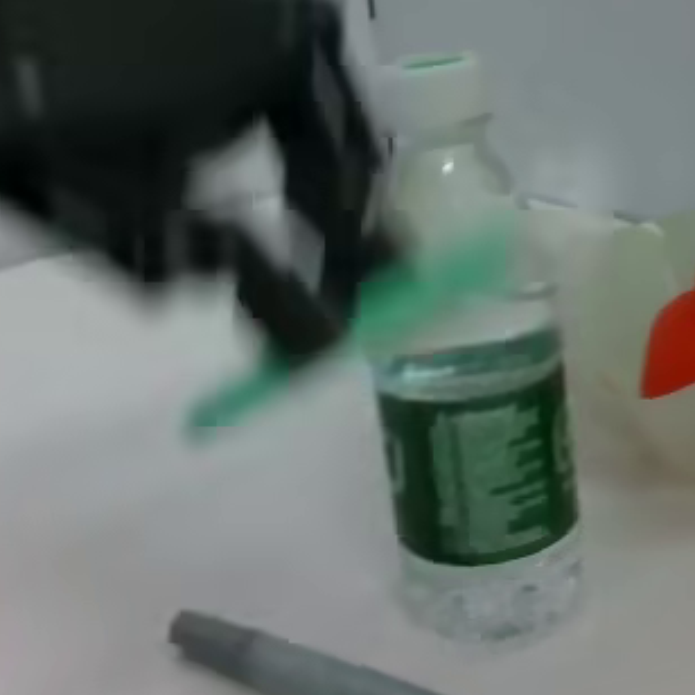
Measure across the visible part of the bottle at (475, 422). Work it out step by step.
Real size ≈ 18.4 cm
Opposite edges: (427, 59), (504, 639)
Size in pixels = √((504 − 427)² + (639 − 59)²) = 585 px
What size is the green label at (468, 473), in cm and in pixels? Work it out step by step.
Real size ≈ 5.6 cm
Opposite edges: (393, 485), (569, 459)
Size in pixels = √((569 − 393)² + (485 − 459)²) = 178 px
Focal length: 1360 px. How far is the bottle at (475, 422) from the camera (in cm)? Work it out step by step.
Depth = focal length × real size / size in pixels = 1360 × 18.4 / 585 = 42.8 cm
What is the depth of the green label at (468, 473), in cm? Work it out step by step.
Depth = focal length × real size / size in pixels = 1360 × 5.6 / 178 = 42.8 cm
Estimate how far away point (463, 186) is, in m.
0.41
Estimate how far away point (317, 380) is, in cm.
66.0
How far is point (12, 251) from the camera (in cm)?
93.7
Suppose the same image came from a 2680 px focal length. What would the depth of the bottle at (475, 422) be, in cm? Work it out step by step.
Depth = focal length × real size / size in pixels = 2680 × 18.4 / 585 = 84.3 cm
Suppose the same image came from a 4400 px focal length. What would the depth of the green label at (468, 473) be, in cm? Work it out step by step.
Depth = focal length × real size / size in pixels = 4400 × 5.6 / 178 = 138.4 cm
